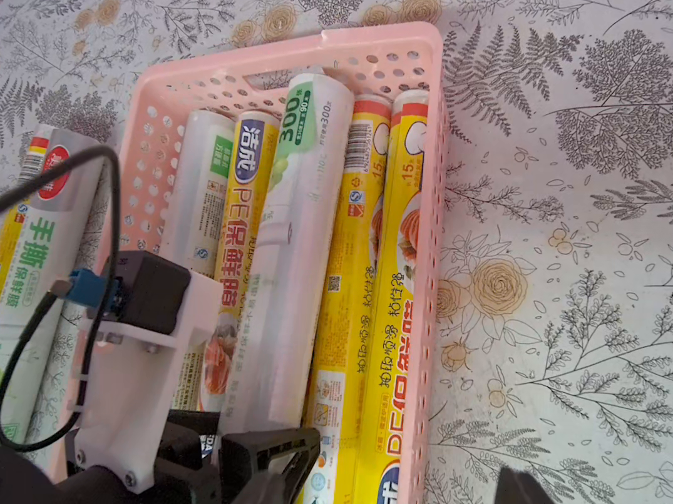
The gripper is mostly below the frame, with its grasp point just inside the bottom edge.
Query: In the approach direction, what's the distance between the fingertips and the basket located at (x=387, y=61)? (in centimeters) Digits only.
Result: 25.8
